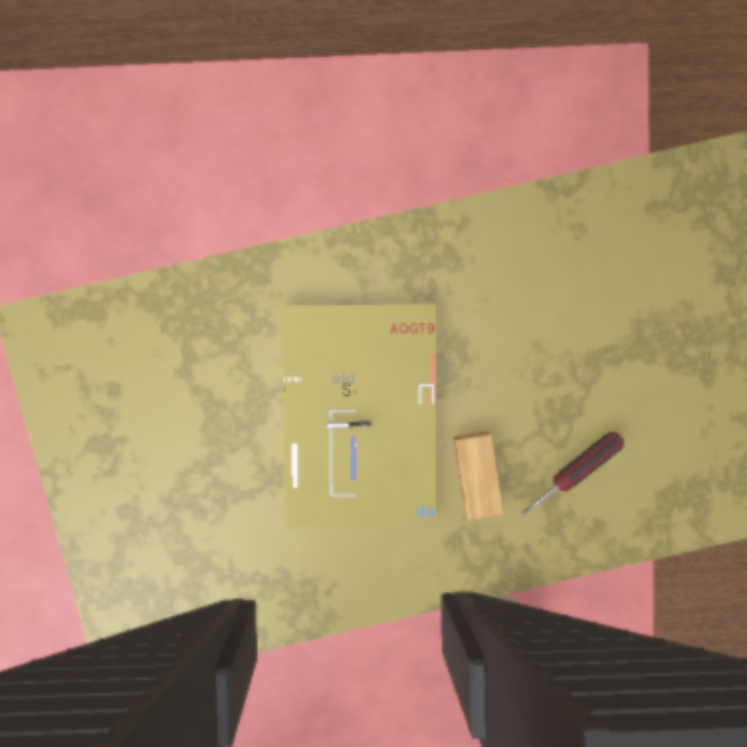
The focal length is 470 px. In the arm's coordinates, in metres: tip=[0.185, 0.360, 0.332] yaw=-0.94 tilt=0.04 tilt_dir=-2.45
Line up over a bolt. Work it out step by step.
Bolt: pixel (345, 425)
Spot straight below the gripper: (342, 416)
Error right in the picture ≈ 0.002 m
Error up in the picture ≈ -0.005 m
Picture right, in the arm's axes = (cos(yaw), sin(yaw)) = (cos(-0.94), sin(-0.94)) = (0.590, -0.808)
Picture up, in the arm's axes = (-sin(yaw), cos(yaw)) = (0.808, 0.590)
Move = error right × picture right + error up × picture up = 0.002 × (0.590, -0.808) + (-0.005) × (0.808, 0.590) = (-0.003, -0.005) m
Goal = tip + move = (0.185, 0.360) + (-0.003, -0.005) = (0.182, 0.355) m
Length of the move = √((-0.003)² + (-0.005)²) = 0.006 m
Lined up to begin with (within 0.02 m)? 0.006 < 0.02, so yes
